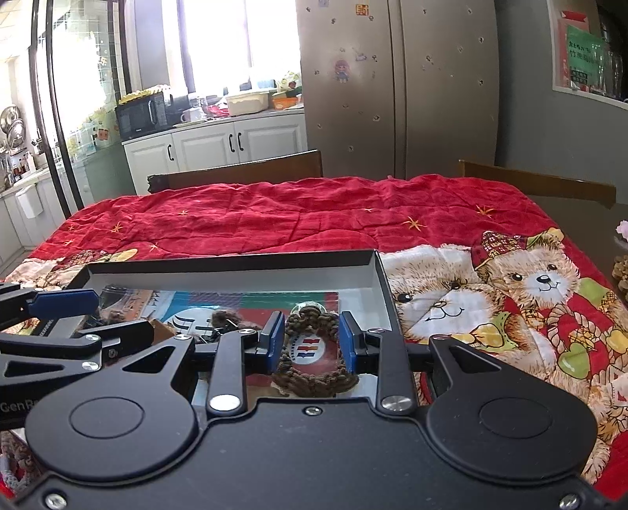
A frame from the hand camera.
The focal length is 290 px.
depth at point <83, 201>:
1.5 m
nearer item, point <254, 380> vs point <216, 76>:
point <254, 380>
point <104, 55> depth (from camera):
1.4 m
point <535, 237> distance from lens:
0.3 m
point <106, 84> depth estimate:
1.5 m
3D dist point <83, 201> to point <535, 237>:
2.2 m
